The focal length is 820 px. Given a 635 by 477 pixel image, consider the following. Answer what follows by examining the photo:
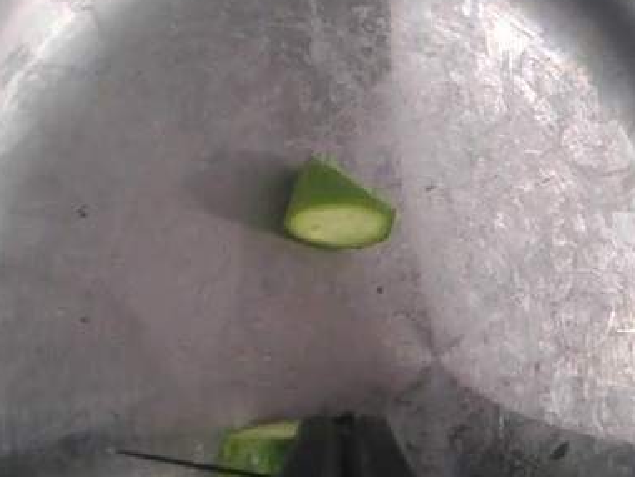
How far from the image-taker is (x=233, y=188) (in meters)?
0.183

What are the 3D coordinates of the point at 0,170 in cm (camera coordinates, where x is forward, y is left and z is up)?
(15.6, 5.9, 1.3)

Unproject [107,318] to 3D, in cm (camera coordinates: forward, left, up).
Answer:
(16.1, 4.1, -1.6)

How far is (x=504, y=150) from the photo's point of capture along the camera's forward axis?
224 millimetres

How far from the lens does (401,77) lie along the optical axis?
0.687 ft

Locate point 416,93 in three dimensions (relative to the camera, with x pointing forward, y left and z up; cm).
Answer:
(21.1, -2.6, 3.7)

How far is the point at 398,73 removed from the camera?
20.9cm

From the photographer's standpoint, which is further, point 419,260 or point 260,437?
point 419,260

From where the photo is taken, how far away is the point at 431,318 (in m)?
0.203

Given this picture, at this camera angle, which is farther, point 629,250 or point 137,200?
point 629,250

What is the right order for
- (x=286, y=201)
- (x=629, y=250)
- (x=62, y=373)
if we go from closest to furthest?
(x=62, y=373) → (x=286, y=201) → (x=629, y=250)

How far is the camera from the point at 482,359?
0.683ft

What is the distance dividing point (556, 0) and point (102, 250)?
0.147m

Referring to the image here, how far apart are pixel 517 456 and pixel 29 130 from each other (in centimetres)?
14.0

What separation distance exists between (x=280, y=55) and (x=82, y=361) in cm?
8.4

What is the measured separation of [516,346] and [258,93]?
0.309 ft

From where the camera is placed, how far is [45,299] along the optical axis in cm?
15.6

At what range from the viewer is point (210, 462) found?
16.7 cm

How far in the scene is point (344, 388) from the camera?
0.187 m

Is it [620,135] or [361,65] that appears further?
[620,135]

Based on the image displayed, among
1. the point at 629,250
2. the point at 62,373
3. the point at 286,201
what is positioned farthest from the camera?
the point at 629,250

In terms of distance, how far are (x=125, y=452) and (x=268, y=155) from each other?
0.238 ft

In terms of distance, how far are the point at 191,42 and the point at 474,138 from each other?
0.081 meters
